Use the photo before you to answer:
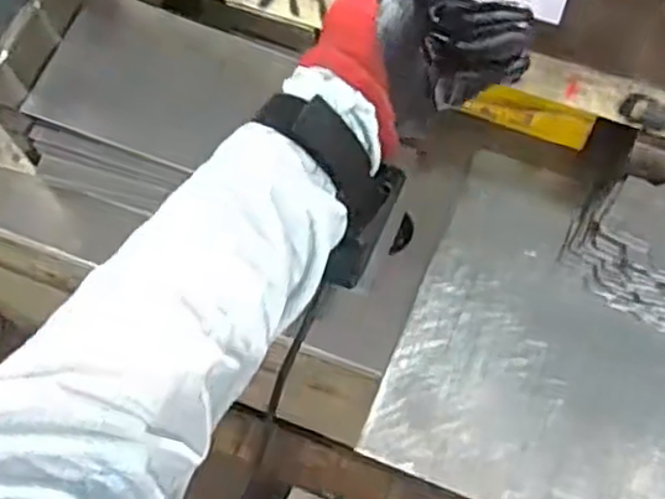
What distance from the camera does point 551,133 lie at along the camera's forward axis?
0.616m

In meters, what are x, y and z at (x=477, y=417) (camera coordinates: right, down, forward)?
(0.104, 0.118, 0.566)

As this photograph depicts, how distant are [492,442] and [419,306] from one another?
111 millimetres

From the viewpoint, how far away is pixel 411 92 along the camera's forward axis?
0.414 metres

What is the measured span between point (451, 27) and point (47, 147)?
34.5 centimetres

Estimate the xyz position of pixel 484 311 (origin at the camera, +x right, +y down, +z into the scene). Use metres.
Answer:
(0.116, 0.046, 0.597)

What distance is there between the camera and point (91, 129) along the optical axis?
626 millimetres

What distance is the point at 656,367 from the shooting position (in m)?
0.574

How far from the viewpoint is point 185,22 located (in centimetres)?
64.6

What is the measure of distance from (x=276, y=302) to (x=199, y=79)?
346 millimetres

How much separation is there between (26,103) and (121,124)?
0.069 m

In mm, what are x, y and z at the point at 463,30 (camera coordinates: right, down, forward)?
(75, -125, 441)

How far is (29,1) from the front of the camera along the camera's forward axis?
1.875ft

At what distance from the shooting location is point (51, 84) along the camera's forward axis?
61.0 centimetres

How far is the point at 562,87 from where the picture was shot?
54.5cm

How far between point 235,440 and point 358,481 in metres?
0.210

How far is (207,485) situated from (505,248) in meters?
0.833

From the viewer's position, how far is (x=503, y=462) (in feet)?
1.808

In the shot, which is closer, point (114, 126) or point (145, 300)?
point (145, 300)
